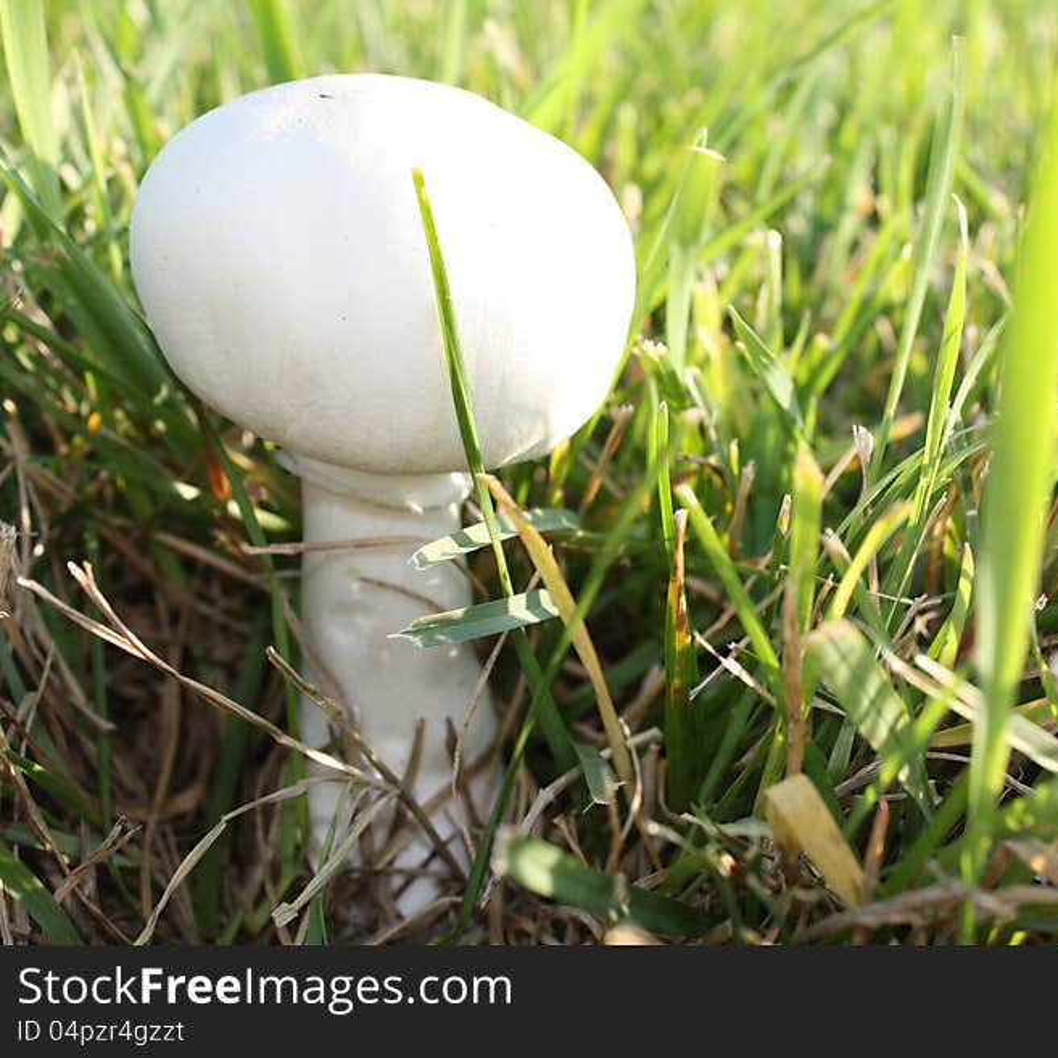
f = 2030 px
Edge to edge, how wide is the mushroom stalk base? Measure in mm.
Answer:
The mushroom stalk base: about 18 mm.
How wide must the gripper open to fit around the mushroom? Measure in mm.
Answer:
I'd put it at 45 mm.
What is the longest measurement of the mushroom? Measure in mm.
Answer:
Somewhere around 81 mm.
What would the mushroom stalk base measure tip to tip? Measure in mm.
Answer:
Best guess, 49 mm.
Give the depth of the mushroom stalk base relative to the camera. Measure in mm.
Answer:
The camera is 233 mm from the mushroom stalk base.
